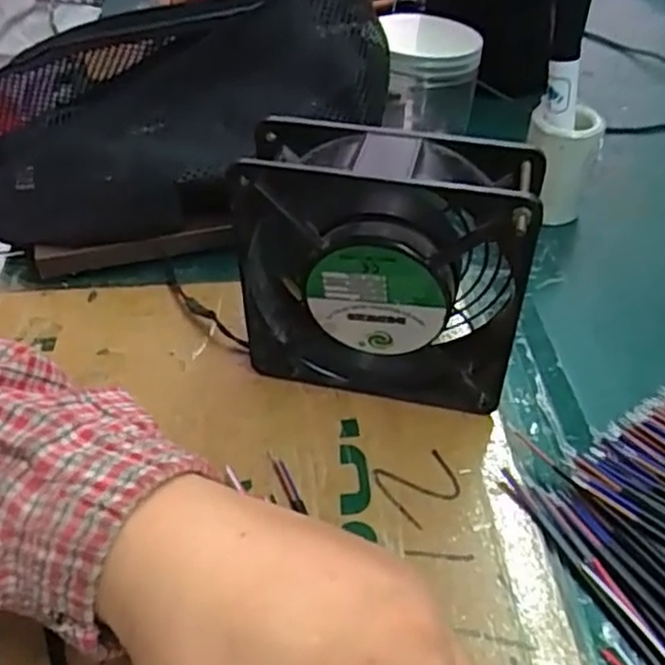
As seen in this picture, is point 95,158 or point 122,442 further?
point 95,158

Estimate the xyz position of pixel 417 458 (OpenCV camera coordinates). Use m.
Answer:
(0.038, 0.056, 0.315)

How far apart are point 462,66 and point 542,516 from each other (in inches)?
11.89

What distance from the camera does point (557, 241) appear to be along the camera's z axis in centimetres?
43.4

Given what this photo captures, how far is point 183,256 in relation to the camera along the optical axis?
0.417 metres

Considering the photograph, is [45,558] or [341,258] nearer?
[45,558]

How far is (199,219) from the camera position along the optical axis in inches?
15.81

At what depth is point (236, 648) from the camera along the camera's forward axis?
17.6 cm

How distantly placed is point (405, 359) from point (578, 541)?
4.40 inches

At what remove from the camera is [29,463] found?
203mm

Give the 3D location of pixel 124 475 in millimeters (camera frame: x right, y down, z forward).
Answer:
(-59, 41, 203)

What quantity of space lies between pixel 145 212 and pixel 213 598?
0.262 m

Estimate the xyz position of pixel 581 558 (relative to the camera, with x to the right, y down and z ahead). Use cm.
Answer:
(9.9, 8.9, 28.1)

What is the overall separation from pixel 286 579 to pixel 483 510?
0.445ft

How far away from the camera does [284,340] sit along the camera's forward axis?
1.102 ft

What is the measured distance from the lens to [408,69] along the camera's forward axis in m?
0.464

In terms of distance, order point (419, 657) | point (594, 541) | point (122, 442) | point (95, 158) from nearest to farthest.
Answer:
point (419, 657)
point (122, 442)
point (594, 541)
point (95, 158)

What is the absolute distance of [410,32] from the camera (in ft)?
1.726

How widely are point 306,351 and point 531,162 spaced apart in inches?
5.28

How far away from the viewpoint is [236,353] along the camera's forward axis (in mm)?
365

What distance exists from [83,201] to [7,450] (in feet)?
0.728

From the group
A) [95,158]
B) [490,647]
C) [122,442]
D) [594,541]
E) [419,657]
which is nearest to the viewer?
[419,657]

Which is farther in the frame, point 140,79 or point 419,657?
point 140,79
